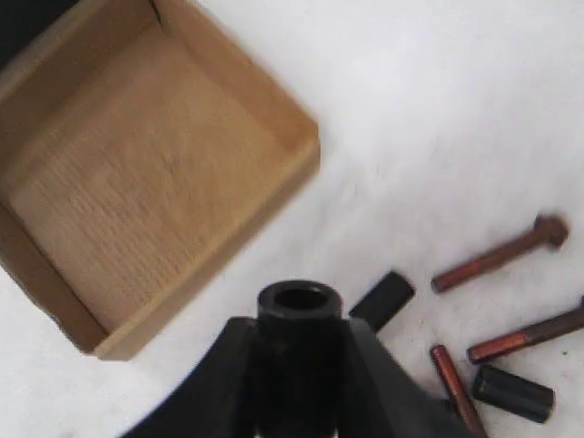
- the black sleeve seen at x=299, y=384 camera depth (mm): 99
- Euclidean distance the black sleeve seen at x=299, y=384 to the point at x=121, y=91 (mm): 289
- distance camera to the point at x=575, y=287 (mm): 282
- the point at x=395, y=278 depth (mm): 276
